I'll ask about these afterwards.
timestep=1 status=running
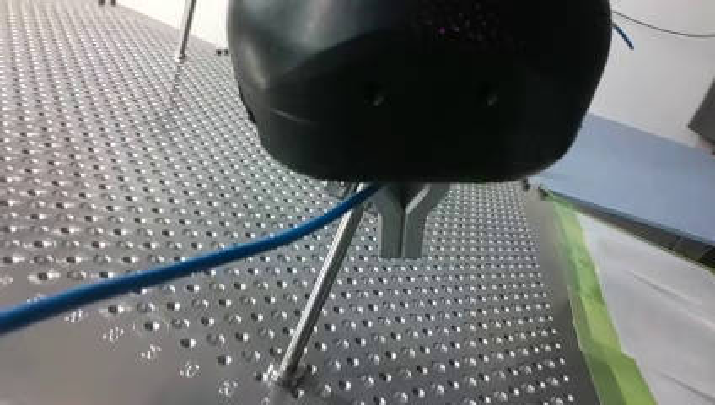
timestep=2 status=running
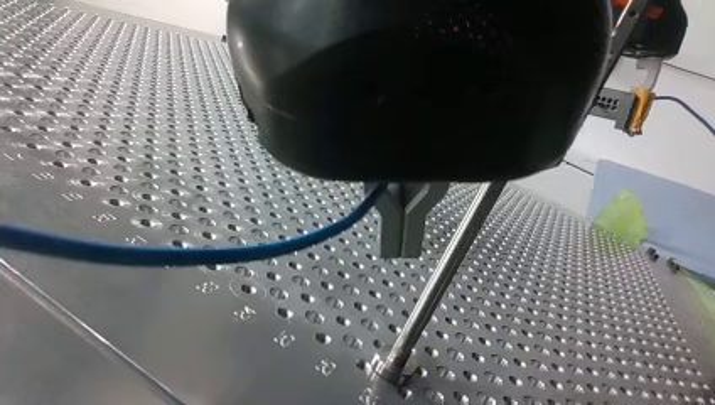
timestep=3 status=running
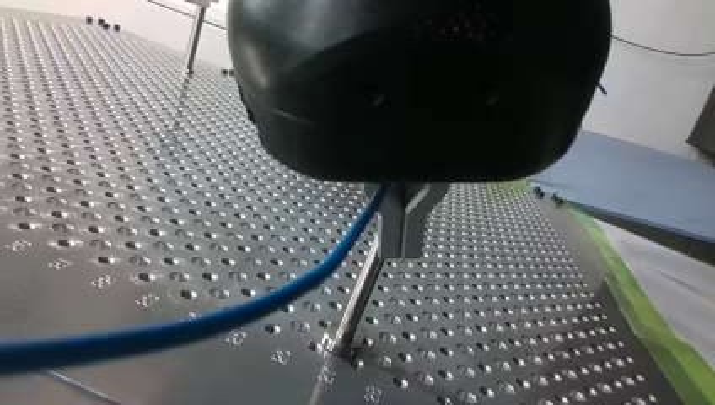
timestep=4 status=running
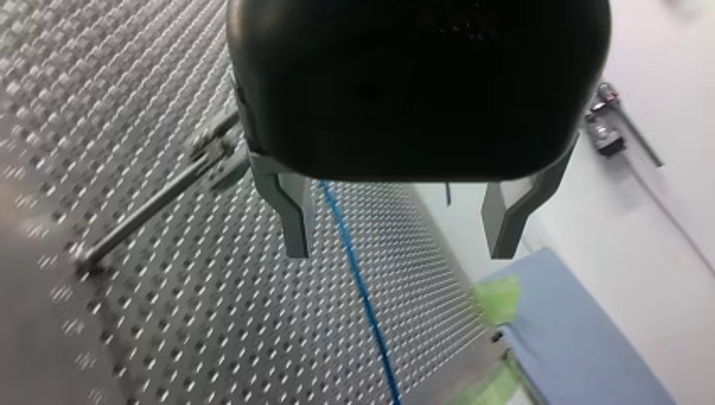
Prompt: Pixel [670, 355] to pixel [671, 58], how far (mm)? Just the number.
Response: 740

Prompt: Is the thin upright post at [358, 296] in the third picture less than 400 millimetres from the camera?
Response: Yes

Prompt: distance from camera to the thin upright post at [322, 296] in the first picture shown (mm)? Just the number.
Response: 239

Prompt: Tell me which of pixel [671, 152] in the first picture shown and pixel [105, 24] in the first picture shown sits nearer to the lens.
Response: pixel [105, 24] in the first picture shown

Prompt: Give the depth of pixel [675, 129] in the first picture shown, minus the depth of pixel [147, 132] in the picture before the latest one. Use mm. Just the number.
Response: 963

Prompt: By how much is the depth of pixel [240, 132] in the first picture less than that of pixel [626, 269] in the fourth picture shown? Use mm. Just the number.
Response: 786

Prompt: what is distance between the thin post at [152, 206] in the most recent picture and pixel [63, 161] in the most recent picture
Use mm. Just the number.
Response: 97

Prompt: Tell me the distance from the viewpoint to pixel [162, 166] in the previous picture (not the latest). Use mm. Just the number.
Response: 358

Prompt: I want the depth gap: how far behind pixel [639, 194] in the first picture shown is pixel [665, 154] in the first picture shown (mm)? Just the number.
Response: 219

